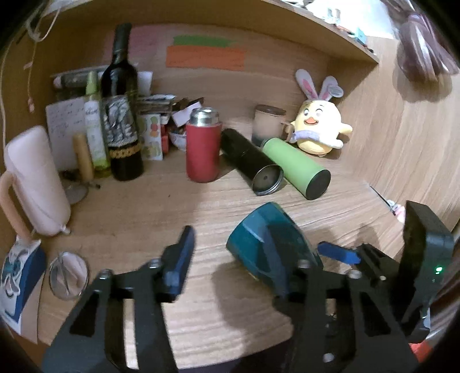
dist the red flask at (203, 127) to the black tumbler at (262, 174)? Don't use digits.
Twelve centimetres.
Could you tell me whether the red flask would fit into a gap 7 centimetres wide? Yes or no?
Yes.
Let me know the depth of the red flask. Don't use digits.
Twenty-six centimetres.
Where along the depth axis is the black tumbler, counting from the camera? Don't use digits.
Twenty-nine centimetres.
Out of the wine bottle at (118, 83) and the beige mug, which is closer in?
The wine bottle.
